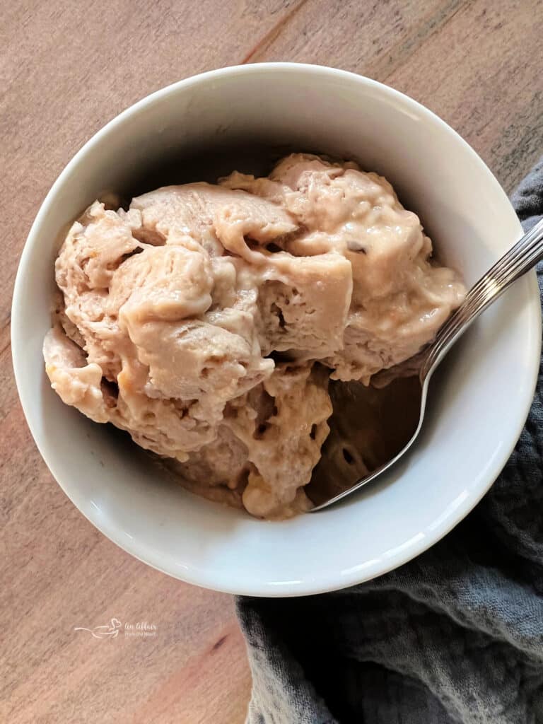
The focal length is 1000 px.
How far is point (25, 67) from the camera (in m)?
0.298
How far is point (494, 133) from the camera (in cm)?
30.2
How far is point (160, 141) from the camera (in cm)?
26.6
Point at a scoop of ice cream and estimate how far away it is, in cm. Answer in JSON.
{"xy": [243, 319], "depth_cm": 24.7}
